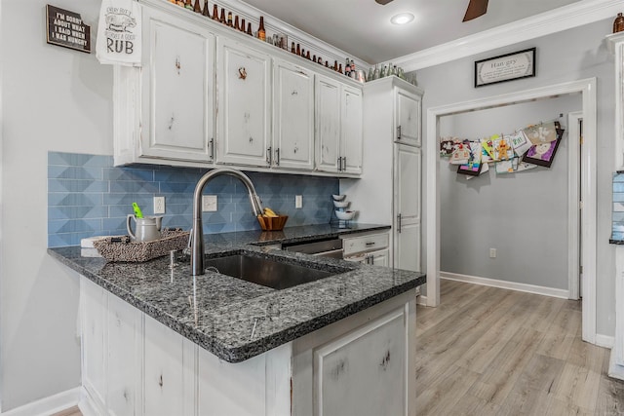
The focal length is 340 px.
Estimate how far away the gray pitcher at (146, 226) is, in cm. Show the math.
Opposite edges: (126, 227), (161, 227)
True span ≈ 15.4 cm
Span in the image = 161 - 126 = 35 px
Distance from the camera = focal length × true span / span in the image = 340 × 15.4 / 35 = 149.6 cm
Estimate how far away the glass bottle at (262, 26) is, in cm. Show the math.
Opposite edges: (261, 15), (261, 40)
True span ≈ 18.6 cm
Span in the image = 40 - 15 = 25 px
Distance from the camera = focal length × true span / span in the image = 340 × 18.6 / 25 = 253.0 cm
